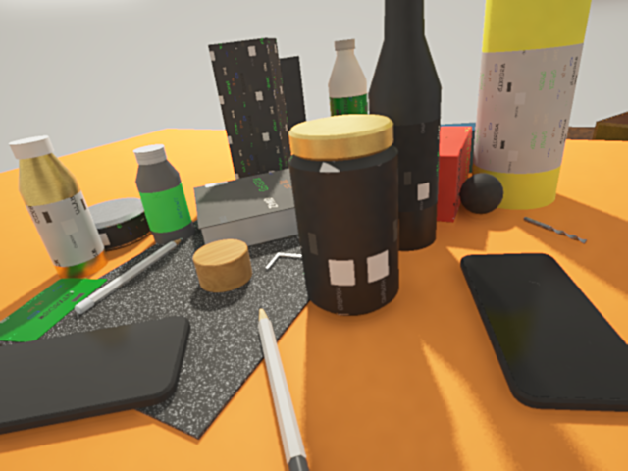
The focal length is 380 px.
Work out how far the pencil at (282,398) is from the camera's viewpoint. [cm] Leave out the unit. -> 20.5
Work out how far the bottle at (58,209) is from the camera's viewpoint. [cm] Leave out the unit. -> 34.6
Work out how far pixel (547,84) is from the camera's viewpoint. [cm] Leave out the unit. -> 35.1
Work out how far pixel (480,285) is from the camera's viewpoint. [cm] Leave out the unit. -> 28.2
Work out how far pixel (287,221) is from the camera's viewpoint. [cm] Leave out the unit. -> 39.4
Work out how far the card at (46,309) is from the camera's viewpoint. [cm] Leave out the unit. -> 32.4
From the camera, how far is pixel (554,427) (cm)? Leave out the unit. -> 18.7
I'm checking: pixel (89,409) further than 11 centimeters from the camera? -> yes
